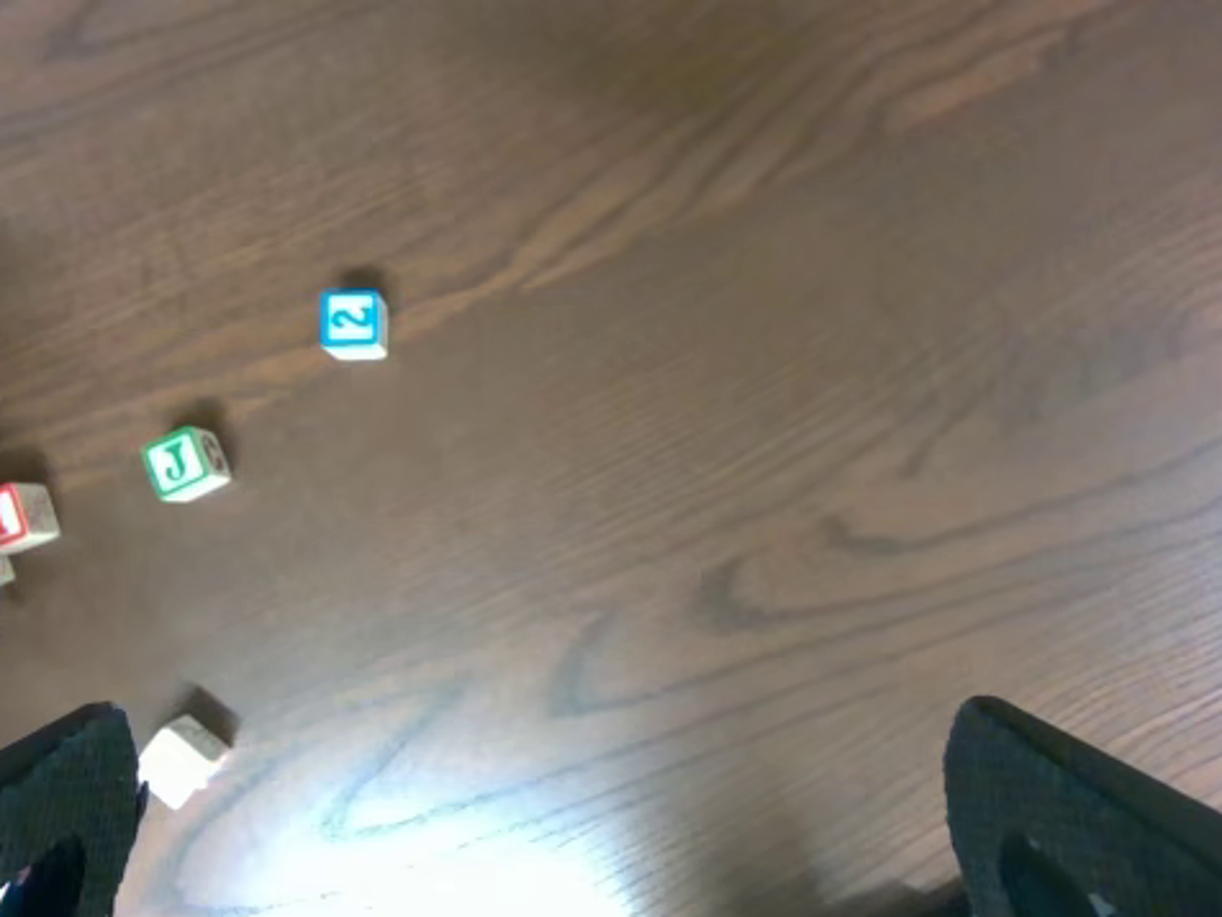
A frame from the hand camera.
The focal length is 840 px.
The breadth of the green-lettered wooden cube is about 3.7 cm.
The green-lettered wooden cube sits 42.8 cm from the camera.
